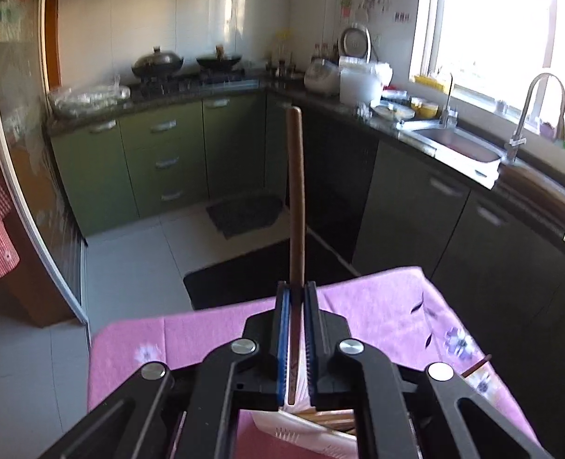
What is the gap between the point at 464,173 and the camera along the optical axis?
0.718 meters

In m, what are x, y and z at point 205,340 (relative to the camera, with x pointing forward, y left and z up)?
(0.388, 0.114, -0.163)

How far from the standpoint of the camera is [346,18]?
58.07 inches

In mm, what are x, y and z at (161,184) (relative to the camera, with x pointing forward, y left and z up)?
(1596, 729, 266)

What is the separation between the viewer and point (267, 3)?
1695 mm

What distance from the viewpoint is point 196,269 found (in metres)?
1.474

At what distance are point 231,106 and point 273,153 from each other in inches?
15.45

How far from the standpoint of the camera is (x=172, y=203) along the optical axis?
171.4 centimetres

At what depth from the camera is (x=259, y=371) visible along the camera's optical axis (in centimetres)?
7.6

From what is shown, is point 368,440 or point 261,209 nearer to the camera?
point 368,440

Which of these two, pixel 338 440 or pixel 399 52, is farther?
pixel 399 52

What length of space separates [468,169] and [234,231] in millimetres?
1329

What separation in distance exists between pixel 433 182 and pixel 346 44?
3.537ft

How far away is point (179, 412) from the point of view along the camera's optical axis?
0.225 feet

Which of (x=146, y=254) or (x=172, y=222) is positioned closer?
(x=146, y=254)

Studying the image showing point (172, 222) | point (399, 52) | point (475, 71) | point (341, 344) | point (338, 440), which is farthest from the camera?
point (172, 222)

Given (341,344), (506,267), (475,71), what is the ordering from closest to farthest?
(341,344) → (506,267) → (475,71)

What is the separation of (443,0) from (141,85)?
6.201 feet

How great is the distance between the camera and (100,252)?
4.915 ft

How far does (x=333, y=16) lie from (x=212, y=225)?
1.631 meters

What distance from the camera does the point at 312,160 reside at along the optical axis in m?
1.420

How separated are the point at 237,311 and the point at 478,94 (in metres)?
1.496

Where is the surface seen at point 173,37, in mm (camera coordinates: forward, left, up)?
(1522, 754, 1285)
